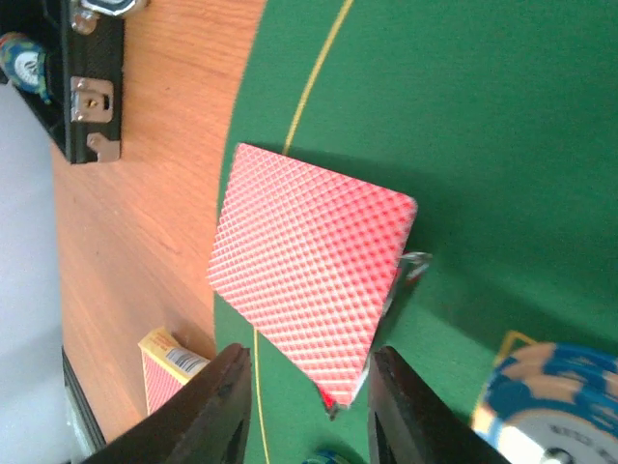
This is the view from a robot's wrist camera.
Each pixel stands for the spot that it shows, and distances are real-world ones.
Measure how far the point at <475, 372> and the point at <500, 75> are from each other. 2.9 inches
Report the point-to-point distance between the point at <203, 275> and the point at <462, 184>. 5.9 inches
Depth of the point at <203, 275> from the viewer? 8.1 inches
